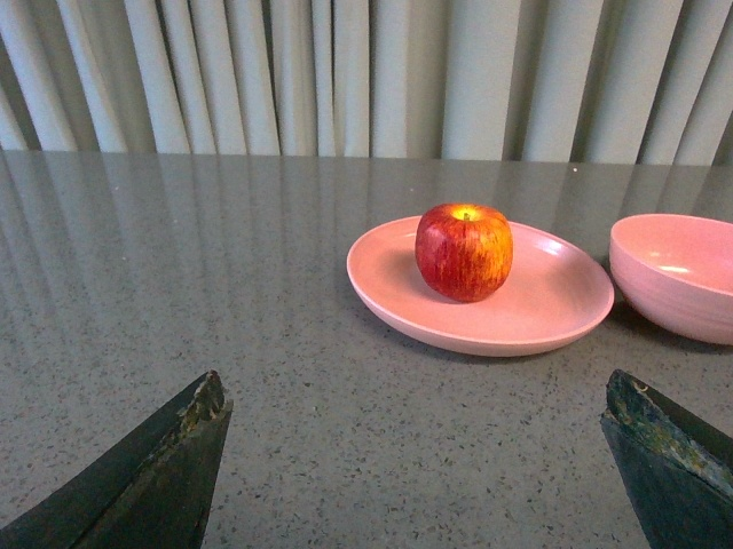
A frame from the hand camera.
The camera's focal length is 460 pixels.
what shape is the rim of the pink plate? The rim of the pink plate is round.
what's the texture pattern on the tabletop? fine speckles
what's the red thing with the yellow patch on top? an apple
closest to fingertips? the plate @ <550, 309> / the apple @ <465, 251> The apple
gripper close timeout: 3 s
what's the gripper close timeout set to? The gripper close timeout is 3 s.
